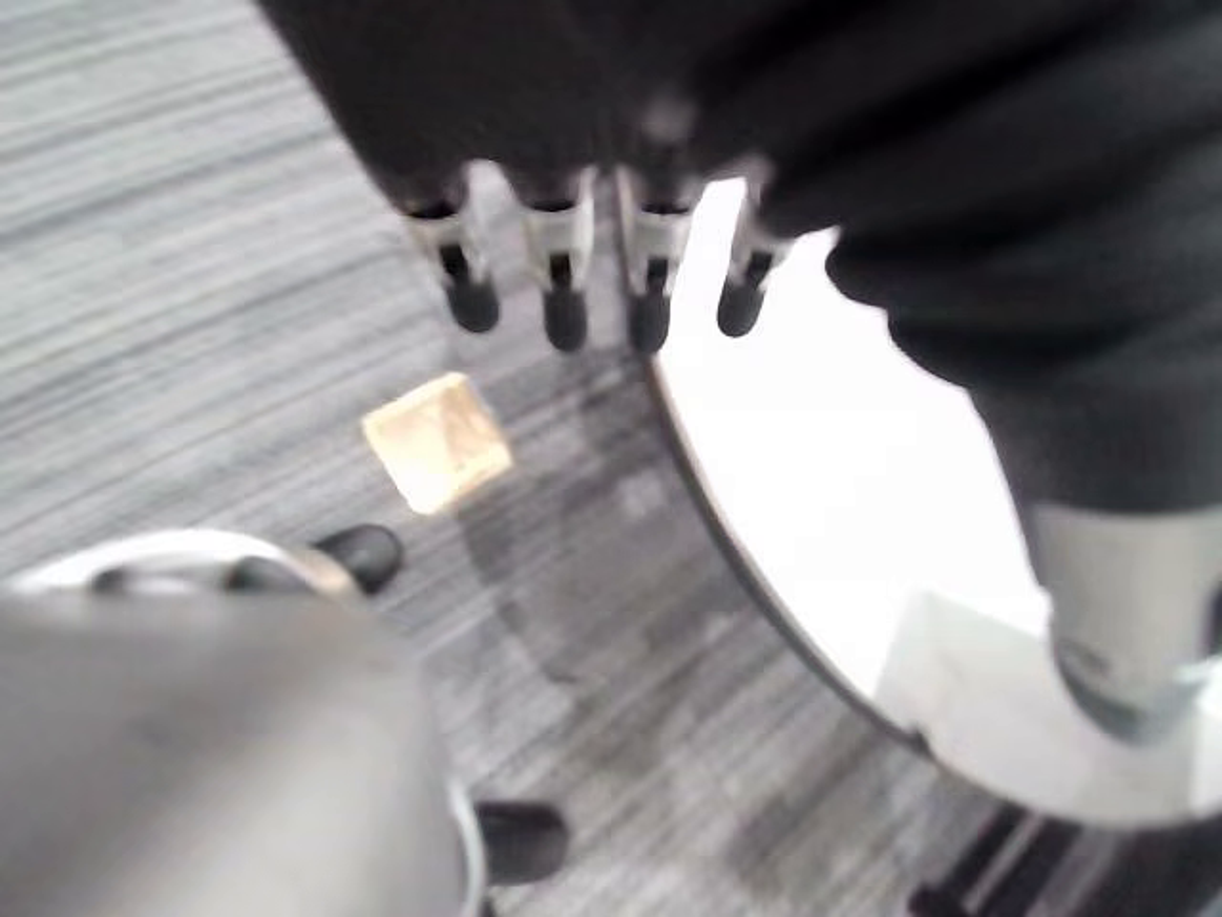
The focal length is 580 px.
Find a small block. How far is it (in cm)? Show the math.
Position in the image: (440, 442)
Opposite edges: (387, 475), (490, 408)
Span in pixels = sqrt((490 - 387)^2 + (475 - 408)^2) = 123 px
Real span ≈ 11.9 cm
Distance = focal length * real span / span in pixels = 580 * 11.9 / 123 = 56.1 cm
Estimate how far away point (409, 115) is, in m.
0.074
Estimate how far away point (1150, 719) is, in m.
0.162
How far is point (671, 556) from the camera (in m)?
0.636
